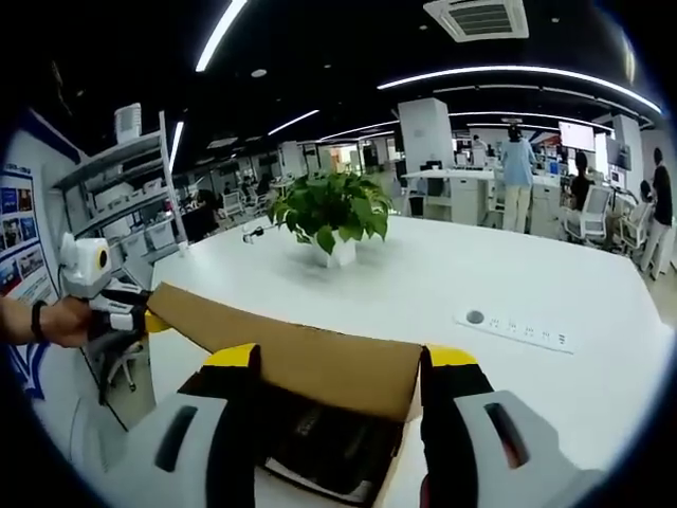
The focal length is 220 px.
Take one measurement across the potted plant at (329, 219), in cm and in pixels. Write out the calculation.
Actual span ≈ 25.4 cm
Edge pixels: (310, 243), (365, 178)
Span in pixels = √((365 - 310)² + (243 - 178)²) = 85 px
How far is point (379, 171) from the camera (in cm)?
529.9
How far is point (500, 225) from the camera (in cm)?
237.3
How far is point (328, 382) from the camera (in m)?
0.095
